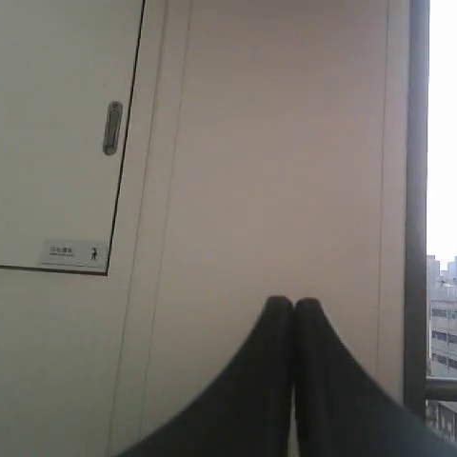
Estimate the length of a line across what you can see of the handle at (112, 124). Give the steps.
Physical size ≈ 13.3 cm
Edges: (108, 155), (116, 101)
Apparent size = √((116 - 108)² + (155 - 101)²) = 55 px
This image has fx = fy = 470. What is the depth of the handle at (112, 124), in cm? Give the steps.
Depth = focal length × physical size / apparent size = 470 × 13.3 / 55 = 113.7 cm
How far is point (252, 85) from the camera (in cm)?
115.0
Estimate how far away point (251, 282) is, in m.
1.088
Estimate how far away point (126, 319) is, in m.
1.058
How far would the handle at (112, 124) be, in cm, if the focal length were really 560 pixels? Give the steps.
Depth = focal length × physical size / apparent size = 560 × 13.3 / 55 = 135.4 cm
